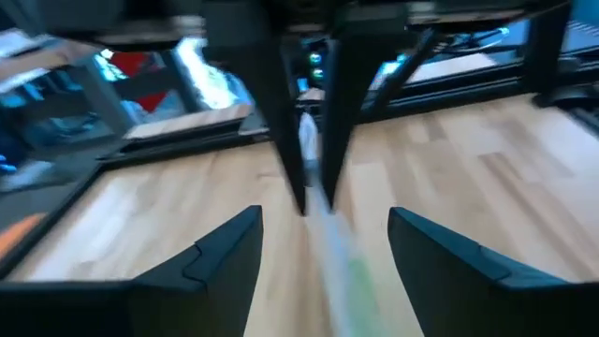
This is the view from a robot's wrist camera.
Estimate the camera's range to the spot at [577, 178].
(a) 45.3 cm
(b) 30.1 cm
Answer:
(b)
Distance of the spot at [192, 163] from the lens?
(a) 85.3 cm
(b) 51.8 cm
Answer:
(b)
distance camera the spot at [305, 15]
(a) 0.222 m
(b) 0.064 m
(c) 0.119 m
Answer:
(c)
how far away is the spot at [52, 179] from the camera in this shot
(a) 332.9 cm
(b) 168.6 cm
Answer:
(b)
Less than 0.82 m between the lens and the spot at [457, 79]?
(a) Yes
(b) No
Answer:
(a)
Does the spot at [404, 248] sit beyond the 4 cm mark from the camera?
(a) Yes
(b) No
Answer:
(a)
